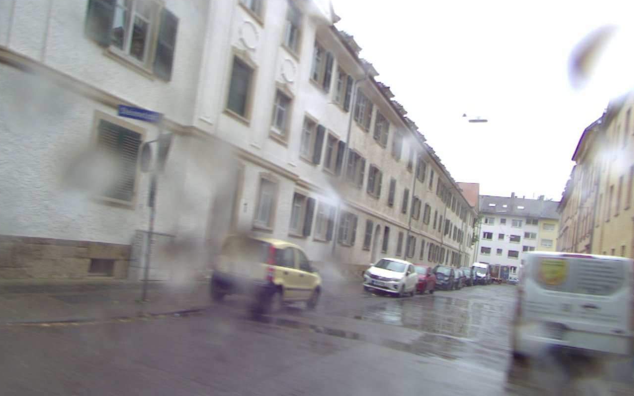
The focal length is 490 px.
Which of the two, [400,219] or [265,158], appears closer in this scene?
[265,158]

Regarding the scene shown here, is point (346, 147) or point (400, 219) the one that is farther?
point (400, 219)

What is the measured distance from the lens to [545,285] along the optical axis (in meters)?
8.38

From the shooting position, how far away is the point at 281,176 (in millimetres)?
17163

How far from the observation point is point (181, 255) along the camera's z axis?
40.3 ft

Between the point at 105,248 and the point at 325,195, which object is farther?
the point at 325,195

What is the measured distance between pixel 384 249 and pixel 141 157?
22938mm

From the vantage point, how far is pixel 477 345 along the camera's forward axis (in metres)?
9.12

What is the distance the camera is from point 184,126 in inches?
491

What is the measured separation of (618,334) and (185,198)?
957 cm

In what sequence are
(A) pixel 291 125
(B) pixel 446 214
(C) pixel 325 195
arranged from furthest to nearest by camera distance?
1. (B) pixel 446 214
2. (C) pixel 325 195
3. (A) pixel 291 125

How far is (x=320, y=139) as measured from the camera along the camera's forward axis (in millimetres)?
20378

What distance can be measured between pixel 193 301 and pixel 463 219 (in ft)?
199

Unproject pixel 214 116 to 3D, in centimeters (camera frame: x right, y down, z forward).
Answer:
(-278, -211, 1326)

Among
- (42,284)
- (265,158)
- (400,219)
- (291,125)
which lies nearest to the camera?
(42,284)

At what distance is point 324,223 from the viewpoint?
22.3m

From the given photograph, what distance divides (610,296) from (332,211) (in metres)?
15.0

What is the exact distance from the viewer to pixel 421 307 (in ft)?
79.9

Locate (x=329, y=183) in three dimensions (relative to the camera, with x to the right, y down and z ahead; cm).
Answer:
(57, -60, 2218)

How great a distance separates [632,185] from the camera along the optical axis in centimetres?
2258

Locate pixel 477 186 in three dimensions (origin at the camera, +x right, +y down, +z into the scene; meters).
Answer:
(23.30, -1.45, 72.56)

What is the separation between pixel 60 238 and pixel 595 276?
9.63 meters

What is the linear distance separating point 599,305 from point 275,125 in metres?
11.4
